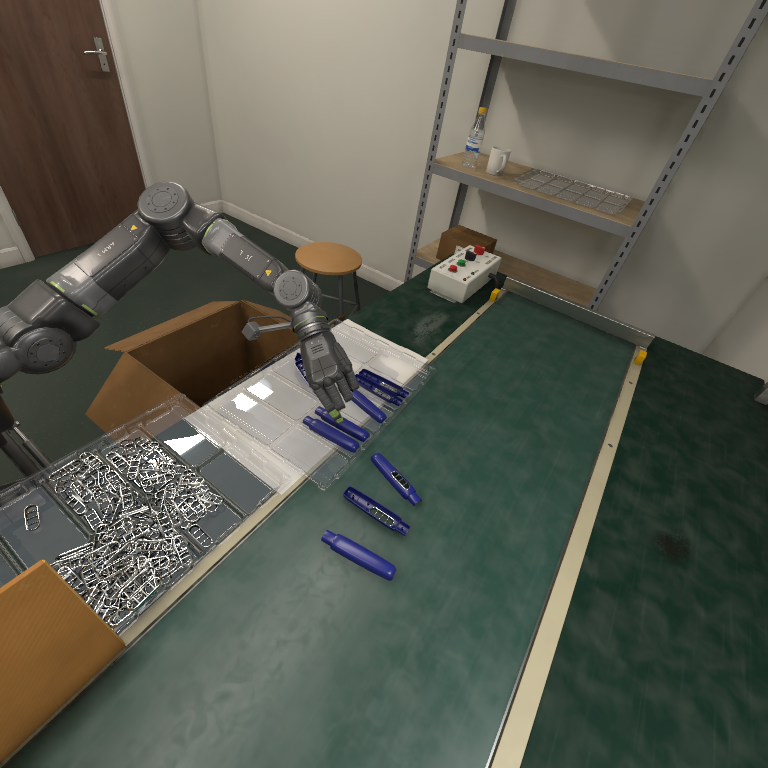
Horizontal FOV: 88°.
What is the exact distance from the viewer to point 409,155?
222.2 cm

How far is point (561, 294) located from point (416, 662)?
1.782m

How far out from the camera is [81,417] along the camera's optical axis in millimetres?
1642

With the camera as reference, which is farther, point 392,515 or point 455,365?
point 455,365

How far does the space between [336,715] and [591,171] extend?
6.960 ft

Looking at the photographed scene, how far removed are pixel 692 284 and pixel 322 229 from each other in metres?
2.208

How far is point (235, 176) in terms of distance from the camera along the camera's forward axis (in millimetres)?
3083

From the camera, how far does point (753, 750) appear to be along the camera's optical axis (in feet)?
1.669

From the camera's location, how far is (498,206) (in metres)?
2.087

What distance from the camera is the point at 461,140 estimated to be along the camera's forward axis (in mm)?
2030

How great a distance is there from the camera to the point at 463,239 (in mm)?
1901

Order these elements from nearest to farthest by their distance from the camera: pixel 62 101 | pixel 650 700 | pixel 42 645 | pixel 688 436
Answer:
pixel 42 645 < pixel 650 700 < pixel 688 436 < pixel 62 101

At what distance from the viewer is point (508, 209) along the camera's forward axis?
2.066 metres

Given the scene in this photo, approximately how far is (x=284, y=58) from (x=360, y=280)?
134.7 centimetres

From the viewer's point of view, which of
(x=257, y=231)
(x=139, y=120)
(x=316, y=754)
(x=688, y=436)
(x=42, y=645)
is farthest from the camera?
(x=257, y=231)

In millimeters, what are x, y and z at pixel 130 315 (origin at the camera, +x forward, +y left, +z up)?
(2175, 1382, 373)

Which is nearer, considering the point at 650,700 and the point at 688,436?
the point at 650,700

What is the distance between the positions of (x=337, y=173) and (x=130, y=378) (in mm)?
1995

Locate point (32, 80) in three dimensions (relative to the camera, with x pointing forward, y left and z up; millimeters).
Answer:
(2082, 1834, 1583)

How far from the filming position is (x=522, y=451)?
83.2 cm

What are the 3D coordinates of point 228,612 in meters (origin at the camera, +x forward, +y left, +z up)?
(0.543, 0.212, -0.311)

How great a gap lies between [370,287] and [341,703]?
98.76 inches

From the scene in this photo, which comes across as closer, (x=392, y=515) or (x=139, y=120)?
(x=392, y=515)
